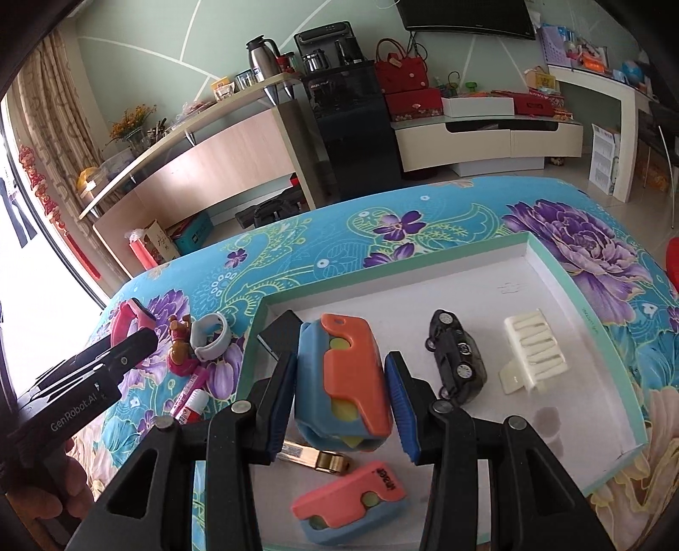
further back: point 234,265 or point 331,199: point 331,199
point 335,317 ↔ point 298,262 distance (millimetres): 206
distance from camera to point 440,178 (millimetres): 1262
